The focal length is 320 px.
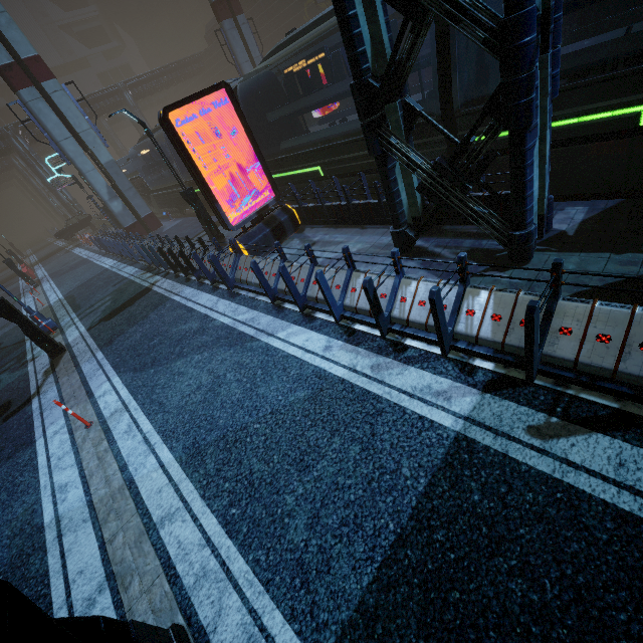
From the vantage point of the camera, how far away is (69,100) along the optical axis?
59.9 ft

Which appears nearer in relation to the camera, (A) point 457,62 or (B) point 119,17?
(A) point 457,62

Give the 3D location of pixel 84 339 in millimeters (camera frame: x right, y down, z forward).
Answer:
(-8803, 654, 11961)

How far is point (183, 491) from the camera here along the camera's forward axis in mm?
5102

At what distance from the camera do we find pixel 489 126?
230 inches

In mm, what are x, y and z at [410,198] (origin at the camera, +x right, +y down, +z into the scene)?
(2124, -2940, 7680)

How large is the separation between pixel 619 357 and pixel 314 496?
402 centimetres

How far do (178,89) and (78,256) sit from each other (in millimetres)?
43244

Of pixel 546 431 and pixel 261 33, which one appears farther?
pixel 261 33

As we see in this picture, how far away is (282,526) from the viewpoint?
4109 mm

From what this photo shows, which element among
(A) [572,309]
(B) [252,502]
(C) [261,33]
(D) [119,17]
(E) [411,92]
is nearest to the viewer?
(A) [572,309]

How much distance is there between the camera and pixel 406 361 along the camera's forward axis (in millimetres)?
5371

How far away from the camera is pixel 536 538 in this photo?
10.2 feet

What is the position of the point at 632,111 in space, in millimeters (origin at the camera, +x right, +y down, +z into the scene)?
(5429, -3675, 5613)

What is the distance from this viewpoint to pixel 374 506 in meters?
3.88

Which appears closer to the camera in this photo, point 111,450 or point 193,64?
point 111,450

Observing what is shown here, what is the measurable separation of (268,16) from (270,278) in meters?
42.0

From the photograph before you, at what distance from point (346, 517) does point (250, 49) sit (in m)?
31.3

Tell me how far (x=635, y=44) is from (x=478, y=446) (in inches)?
275

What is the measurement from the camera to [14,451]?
792 cm

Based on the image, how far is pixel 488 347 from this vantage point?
4750mm

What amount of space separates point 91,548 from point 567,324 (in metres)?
7.59

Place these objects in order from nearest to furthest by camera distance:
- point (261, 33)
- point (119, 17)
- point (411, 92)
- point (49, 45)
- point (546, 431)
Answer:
point (546, 431)
point (411, 92)
point (261, 33)
point (49, 45)
point (119, 17)
